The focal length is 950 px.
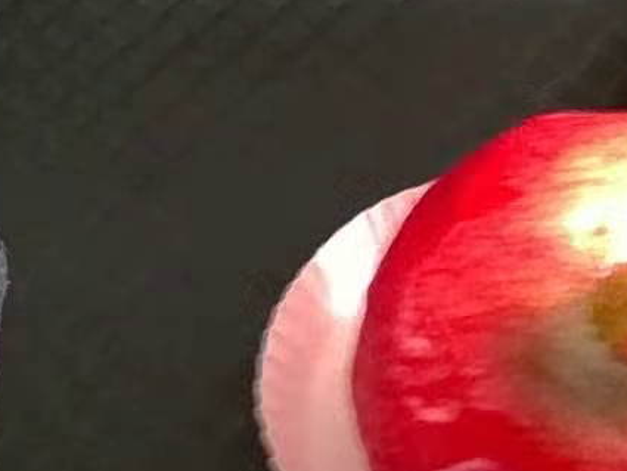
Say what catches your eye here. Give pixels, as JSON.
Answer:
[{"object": "black tray", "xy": [168, 45]}]

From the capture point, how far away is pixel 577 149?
122mm

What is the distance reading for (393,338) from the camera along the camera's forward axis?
11.8 cm

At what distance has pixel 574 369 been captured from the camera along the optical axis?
108mm

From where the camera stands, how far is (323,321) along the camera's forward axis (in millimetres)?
175

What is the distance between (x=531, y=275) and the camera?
112 mm

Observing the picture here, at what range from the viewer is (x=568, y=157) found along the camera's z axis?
121mm

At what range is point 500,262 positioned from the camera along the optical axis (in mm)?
114

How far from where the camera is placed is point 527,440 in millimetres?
108
